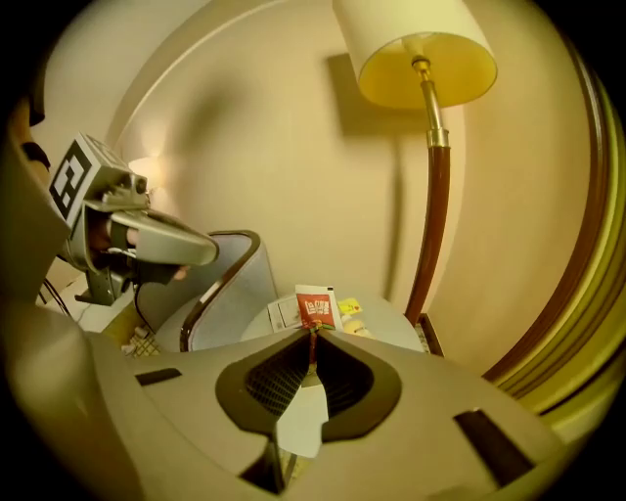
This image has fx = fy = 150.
lens-to-small red-and-white sachet near (314, 307) distance: 11.7 cm
pixel (341, 197) depth estimate: 65.2 cm
front-most of pixel (218, 236), pixel (276, 317): pixel (276, 317)
lens-to-pixel (424, 150) distance: 47.1 cm
camera distance pixel (276, 269) minus pixel (399, 214): 29.2 cm
distance camera to pixel (240, 171): 67.0 cm
pixel (218, 236) / the small red-and-white sachet near (314, 307) distance: 96.4 cm
